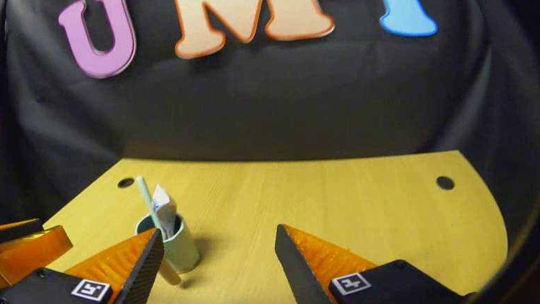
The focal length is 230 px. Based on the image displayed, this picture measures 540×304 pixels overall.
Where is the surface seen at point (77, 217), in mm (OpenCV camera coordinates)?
(-492, 216, 406)

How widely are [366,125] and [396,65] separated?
0.178m

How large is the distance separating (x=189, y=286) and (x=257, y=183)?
0.308 metres

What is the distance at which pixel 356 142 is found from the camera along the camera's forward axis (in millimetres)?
524

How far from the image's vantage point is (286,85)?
45.7cm

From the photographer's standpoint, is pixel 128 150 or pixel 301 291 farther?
pixel 128 150

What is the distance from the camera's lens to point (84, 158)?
468 millimetres

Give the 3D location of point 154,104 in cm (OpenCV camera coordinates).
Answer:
(-26.3, -12.4, 45.7)

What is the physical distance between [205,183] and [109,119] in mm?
307

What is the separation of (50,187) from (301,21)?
2.985 ft

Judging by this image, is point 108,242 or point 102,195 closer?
point 108,242

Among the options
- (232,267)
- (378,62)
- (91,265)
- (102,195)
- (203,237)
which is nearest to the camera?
(91,265)

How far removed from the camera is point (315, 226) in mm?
381

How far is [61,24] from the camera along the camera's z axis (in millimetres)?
263

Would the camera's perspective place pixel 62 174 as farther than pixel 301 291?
Yes

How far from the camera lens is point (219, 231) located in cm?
38.2

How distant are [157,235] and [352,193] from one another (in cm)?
41.8

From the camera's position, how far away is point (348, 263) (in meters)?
0.098

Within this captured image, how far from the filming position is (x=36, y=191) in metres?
0.441

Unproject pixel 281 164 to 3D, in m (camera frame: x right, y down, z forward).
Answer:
(0.031, 0.037, 0.589)

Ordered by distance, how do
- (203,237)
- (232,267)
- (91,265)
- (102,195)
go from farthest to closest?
1. (102,195)
2. (203,237)
3. (232,267)
4. (91,265)

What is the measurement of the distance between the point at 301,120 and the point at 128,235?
1.562ft

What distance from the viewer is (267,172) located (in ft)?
1.837
